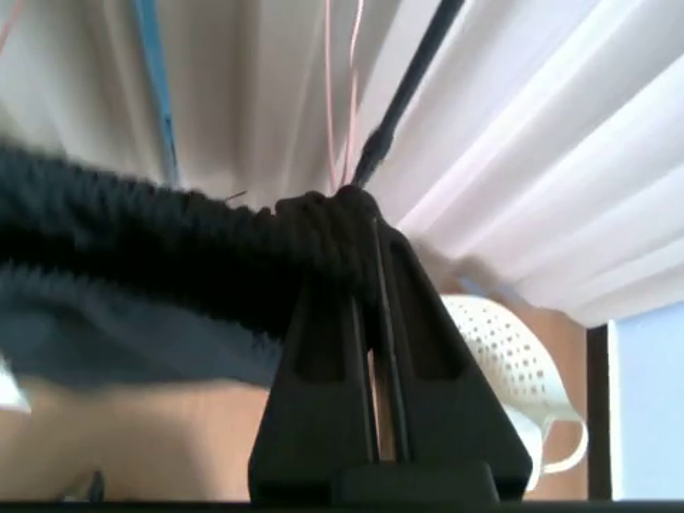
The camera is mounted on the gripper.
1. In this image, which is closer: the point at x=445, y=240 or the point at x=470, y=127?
point at x=470, y=127
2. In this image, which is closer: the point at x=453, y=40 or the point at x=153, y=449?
point at x=453, y=40
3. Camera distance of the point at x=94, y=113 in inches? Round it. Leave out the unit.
41
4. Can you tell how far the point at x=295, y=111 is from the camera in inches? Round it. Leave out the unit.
38
